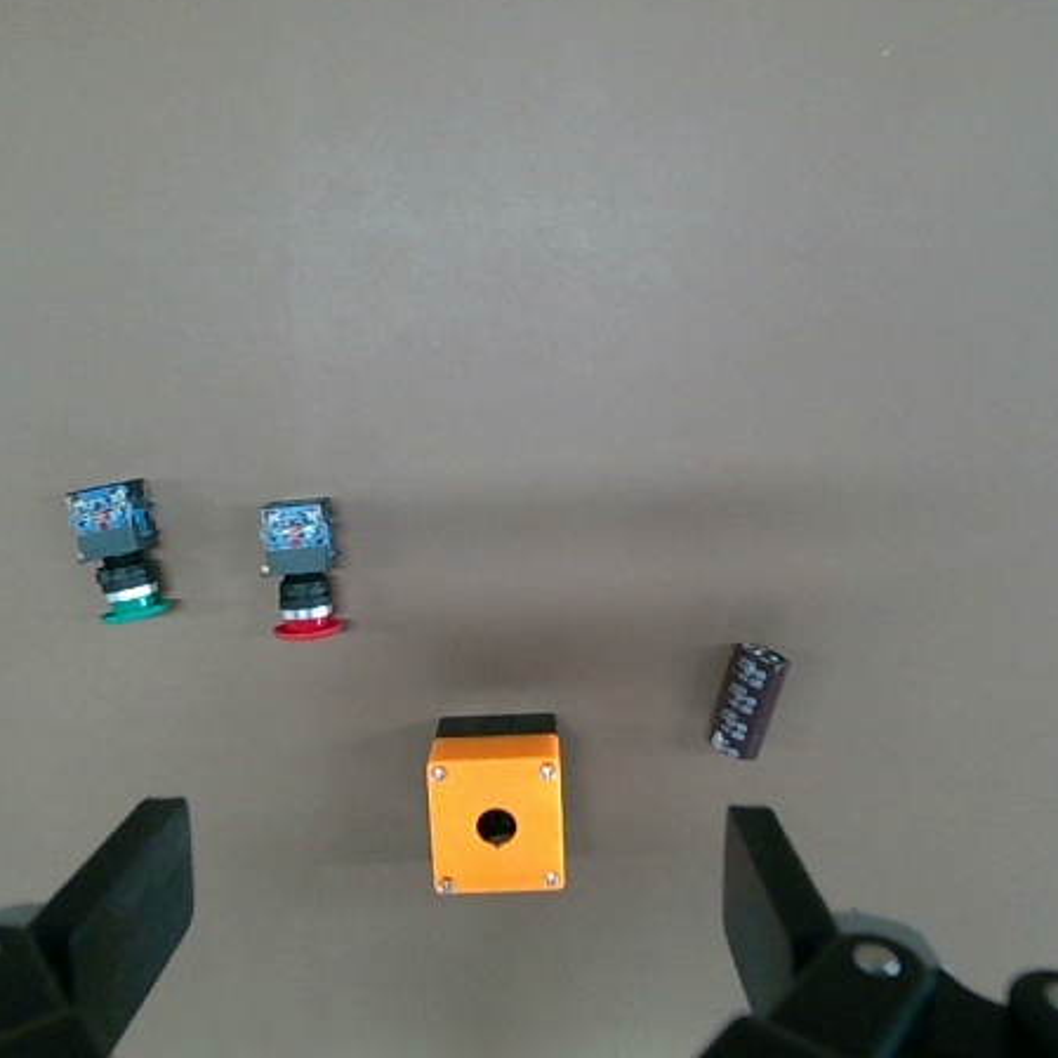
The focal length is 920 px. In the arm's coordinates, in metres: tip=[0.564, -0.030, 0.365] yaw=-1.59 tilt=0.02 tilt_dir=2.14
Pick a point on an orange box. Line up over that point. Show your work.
Orange box: pixel (491, 764)
Going straight down, the gripper lands at: (510, 519)
Offset right in the picture ~ -0.011 m
Offset up in the picture ~ -0.126 m
Picture right, in the arm's axes = (cos(yaw), sin(yaw)) = (cos(-1.59), sin(-1.59)) = (-0.019, -1.000)
Picture up, in the arm's axes = (-sin(yaw), cos(yaw)) = (1.000, -0.019)
Move = offset right * picture right + offset up * picture up = -0.011 * (-0.019, -1.000) + (-0.126) * (1.000, -0.019) = (-0.126, 0.013) m
Target = tip + move = (0.564, -0.030) + (-0.126, 0.013) = (0.438, -0.017) m
Length of the move = sqrt((-0.126)**2 + 0.013**2) = 0.127 m
Lined up before moving (within 0.02 m)? 0.127 >= 0.02, so no
